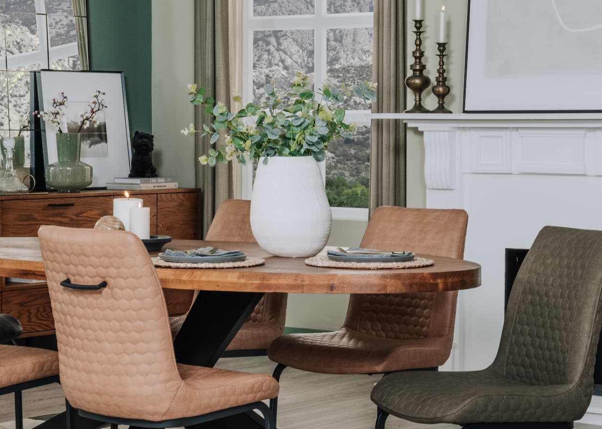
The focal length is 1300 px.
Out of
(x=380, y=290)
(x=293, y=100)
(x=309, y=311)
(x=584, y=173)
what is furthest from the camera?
(x=309, y=311)

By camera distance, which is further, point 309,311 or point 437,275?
point 309,311

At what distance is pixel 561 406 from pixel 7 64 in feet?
14.5

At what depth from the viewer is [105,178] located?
7.36 meters

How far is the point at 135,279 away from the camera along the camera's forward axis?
10.4ft

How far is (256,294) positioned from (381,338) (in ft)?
2.29

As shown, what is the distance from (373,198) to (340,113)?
9.61ft

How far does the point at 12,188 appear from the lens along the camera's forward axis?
6.72 m

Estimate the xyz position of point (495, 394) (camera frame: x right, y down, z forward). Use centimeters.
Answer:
(49, 45, 327)

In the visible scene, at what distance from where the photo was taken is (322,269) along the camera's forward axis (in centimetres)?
345

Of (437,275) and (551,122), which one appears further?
(551,122)

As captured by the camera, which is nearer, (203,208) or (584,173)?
(584,173)

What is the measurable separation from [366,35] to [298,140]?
132 inches

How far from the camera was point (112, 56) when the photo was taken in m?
7.61

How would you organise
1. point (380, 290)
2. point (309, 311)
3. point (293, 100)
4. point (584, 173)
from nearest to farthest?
point (380, 290) < point (293, 100) < point (584, 173) < point (309, 311)

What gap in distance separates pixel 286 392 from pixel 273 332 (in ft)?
4.51

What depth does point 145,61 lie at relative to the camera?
7.81 meters

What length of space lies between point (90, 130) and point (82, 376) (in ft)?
13.6

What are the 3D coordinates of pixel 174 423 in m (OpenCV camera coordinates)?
(-0.32, 0.53, 3.26)

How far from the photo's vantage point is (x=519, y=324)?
3676 millimetres

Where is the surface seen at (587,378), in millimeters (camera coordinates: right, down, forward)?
(731, 421, 3355)

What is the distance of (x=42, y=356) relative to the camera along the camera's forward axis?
385 centimetres

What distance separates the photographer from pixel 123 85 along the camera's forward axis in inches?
296
